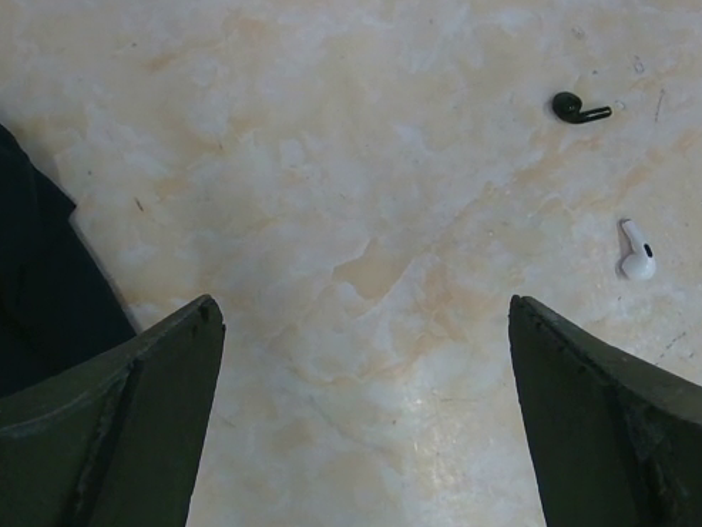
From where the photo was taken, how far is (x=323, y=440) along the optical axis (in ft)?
1.000

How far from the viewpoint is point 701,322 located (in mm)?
298

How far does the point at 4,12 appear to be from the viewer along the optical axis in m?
0.317

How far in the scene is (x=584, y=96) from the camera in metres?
0.302

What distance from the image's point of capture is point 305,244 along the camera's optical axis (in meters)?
0.307

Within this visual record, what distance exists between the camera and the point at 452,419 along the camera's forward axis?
0.992 feet

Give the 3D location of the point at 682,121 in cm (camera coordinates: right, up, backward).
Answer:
(18.5, 7.9, -30.0)

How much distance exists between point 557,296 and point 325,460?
0.154 meters

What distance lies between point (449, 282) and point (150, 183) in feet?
0.574

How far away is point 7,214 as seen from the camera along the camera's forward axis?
270 mm

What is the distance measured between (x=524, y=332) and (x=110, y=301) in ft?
0.785

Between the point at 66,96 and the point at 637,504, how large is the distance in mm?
337

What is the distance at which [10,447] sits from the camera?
0.209ft

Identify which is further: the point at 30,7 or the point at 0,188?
the point at 30,7

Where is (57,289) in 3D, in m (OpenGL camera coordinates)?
(-0.151, -0.013, -0.290)

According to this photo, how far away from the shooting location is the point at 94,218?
0.312m

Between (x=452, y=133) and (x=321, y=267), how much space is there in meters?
0.104

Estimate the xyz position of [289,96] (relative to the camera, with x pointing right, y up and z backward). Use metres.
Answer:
(-0.034, 0.094, -0.309)

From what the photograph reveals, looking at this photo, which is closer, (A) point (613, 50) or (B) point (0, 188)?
(B) point (0, 188)

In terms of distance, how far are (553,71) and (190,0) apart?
21.0cm
